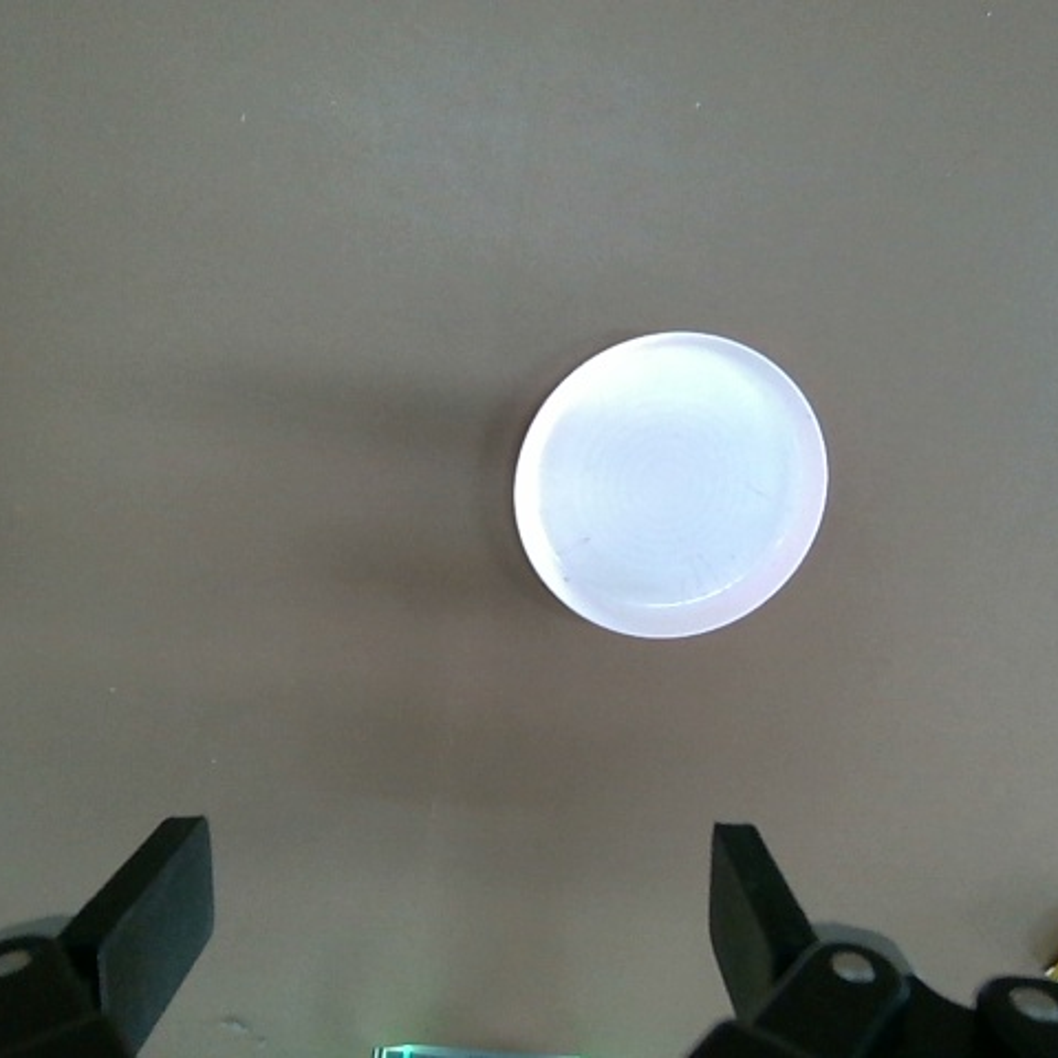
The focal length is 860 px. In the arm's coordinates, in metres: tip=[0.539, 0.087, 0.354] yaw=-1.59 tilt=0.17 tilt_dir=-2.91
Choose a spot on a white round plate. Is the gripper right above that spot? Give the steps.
White round plate: at (675, 463)
Where the gripper would land: (475, 469)
Offset right in the picture ≈ 0.118 m
Offset up in the picture ≈ 0.002 m
Picture right, in the arm's axes = (cos(yaw), sin(yaw)) = (cos(-1.59), sin(-1.59)) = (-0.019, -1.000)
Picture up, in the arm's axes = (-sin(yaw), cos(yaw)) = (1.000, -0.019)
Move = offset right × picture right + offset up × picture up = 0.118 × (-0.019, -1.000) + 0.002 × (1.000, -0.019) = (0.000, -0.118) m
Target = tip + move = (0.539, 0.087) + (0.000, -0.118) = (0.539, -0.031) m
Distance to move = √(0.000² + (-0.118)²) = 0.118 m
Lined up (within 0.02 m)? 0.118 ≥ 0.02, so no
